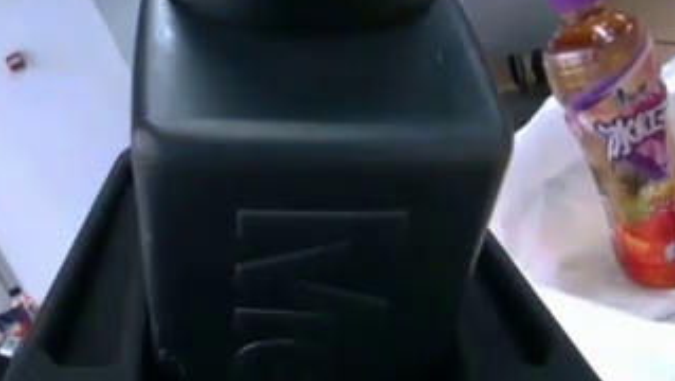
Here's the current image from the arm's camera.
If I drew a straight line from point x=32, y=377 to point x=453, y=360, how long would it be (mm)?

Approximately 49 mm

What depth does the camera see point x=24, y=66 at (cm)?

Approximately 361 cm

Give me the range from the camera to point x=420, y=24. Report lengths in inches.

Approximately 3 in

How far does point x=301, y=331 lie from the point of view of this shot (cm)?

Approximately 8 cm

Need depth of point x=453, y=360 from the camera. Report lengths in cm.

Approximately 9 cm

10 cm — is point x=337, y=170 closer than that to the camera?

Yes

